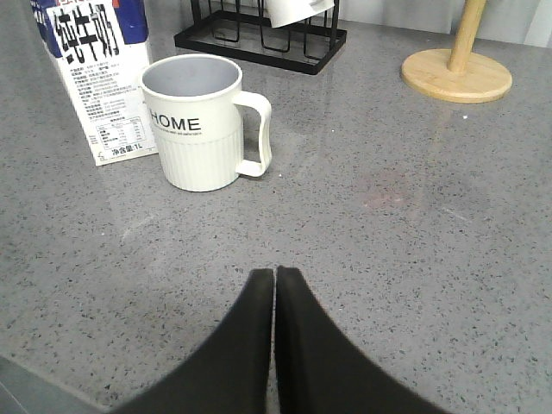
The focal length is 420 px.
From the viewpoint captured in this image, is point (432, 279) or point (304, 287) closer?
point (304, 287)

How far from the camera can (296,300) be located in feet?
0.300

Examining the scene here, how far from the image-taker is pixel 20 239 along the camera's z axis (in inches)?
13.42

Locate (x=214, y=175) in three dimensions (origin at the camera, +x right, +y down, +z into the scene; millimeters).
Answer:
(-52, -19, 371)

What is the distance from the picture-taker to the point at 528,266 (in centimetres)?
31.9

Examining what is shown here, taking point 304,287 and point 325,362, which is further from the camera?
point 304,287

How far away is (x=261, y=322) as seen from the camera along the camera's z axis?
0.278 feet

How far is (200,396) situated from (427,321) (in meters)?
0.253

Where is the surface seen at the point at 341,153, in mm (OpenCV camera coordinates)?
(69, -43, 427)

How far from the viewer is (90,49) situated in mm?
359

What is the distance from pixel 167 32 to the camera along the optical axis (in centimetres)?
63.4

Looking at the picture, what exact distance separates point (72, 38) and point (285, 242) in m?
0.242

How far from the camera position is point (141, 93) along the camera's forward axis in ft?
1.285

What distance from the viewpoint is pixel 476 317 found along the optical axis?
11.19 inches

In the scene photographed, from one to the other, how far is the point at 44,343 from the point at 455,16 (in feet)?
2.231

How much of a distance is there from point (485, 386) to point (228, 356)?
0.770ft

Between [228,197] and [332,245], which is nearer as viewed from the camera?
[332,245]

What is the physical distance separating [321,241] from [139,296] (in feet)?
0.464

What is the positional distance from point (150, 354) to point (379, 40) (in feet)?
1.835

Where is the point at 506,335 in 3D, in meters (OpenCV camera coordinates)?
(0.150, 0.089, 0.275)

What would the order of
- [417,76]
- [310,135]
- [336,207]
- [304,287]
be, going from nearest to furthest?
[304,287] < [336,207] < [310,135] < [417,76]

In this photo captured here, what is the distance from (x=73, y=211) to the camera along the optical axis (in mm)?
364

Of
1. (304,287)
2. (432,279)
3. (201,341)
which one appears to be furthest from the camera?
(432,279)
